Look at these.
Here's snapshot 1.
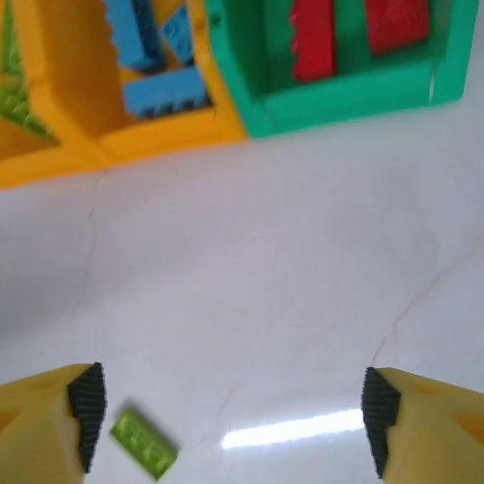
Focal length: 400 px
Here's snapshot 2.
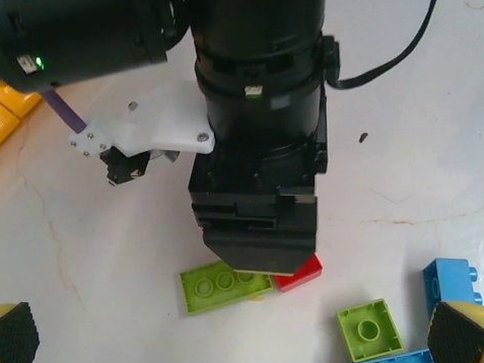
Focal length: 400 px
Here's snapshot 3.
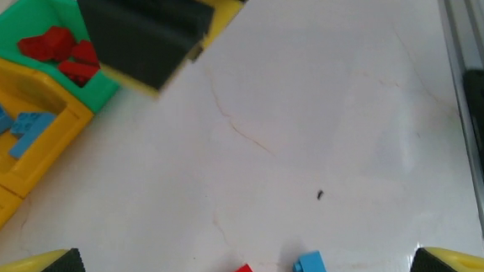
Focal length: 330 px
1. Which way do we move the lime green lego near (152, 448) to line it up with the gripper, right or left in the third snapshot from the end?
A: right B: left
A: right
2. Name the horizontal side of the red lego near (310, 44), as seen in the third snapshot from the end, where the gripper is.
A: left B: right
A: left
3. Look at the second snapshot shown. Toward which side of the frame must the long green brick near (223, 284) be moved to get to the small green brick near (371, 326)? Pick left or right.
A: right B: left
A: right
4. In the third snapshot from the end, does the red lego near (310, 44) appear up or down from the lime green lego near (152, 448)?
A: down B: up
B: up
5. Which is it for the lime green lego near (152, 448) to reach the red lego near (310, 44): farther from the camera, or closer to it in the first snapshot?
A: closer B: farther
A: closer
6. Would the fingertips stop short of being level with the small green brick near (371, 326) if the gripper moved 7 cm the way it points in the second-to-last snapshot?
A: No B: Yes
B: Yes
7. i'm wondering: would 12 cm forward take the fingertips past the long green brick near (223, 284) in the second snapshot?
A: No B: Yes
A: No
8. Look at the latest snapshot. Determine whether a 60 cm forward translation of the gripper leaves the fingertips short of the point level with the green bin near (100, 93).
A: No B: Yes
A: No
